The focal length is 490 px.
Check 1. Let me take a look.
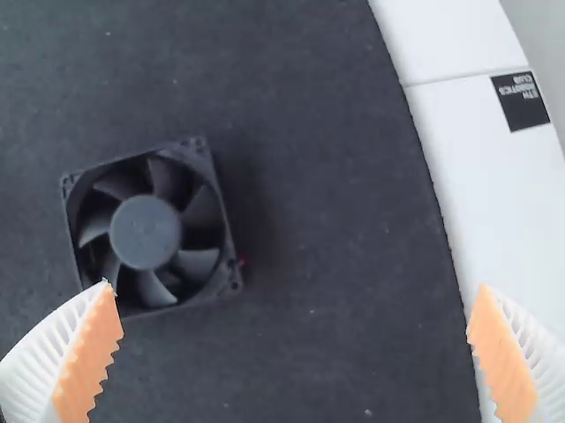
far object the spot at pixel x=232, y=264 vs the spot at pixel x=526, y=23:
the spot at pixel x=526, y=23
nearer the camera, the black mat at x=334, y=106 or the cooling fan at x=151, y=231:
the cooling fan
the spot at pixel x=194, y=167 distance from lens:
27 cm
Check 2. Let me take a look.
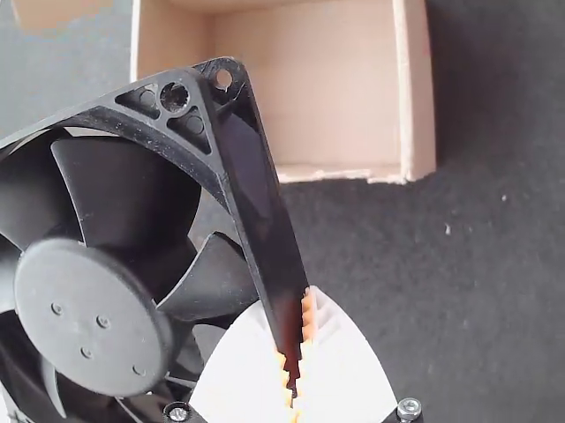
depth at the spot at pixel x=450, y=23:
28 cm
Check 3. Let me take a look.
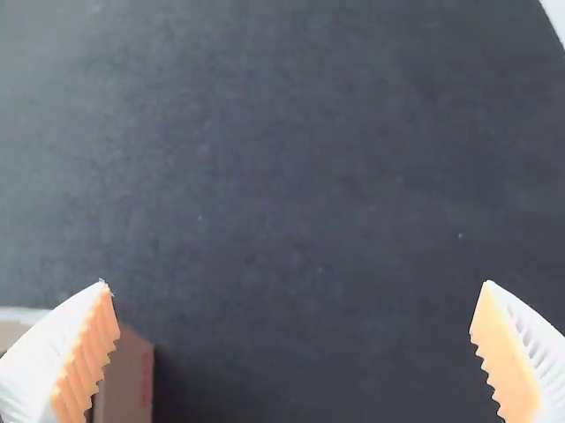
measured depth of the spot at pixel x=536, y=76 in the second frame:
26 cm
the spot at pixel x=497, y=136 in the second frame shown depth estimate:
28 cm
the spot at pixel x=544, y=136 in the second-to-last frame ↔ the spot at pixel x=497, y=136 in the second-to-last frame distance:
3 cm
